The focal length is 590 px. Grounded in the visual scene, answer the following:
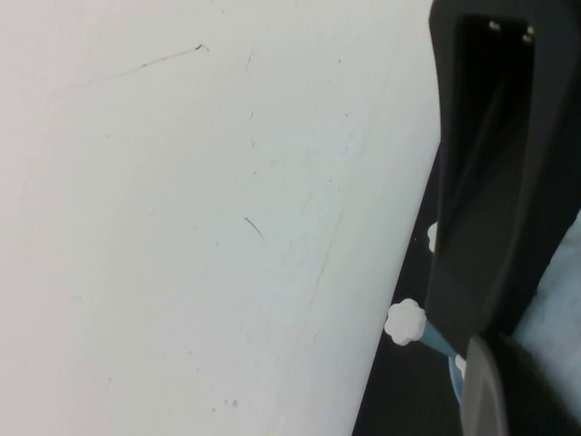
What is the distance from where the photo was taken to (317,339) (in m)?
0.545

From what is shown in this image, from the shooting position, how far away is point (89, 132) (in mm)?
409

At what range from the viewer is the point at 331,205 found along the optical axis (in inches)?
21.89

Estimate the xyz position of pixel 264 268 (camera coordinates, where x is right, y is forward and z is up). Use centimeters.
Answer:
(-2.2, 50.5, -4.3)

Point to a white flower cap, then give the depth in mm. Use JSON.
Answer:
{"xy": [406, 322], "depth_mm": 403}

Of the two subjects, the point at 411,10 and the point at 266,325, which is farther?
the point at 411,10

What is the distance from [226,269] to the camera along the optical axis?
1.575ft

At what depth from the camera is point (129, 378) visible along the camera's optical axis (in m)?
0.427

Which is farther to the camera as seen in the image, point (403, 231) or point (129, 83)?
point (403, 231)

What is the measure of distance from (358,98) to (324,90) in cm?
4.5

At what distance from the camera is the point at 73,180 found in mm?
402

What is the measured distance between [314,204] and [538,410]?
461 millimetres

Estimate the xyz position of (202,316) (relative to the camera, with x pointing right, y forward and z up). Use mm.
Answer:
(-69, 466, -78)

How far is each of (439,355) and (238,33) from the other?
1.092 ft

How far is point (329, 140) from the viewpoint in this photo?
0.553 m

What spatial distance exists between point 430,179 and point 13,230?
426mm

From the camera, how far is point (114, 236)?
0.420 meters

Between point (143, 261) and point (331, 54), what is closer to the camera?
point (143, 261)
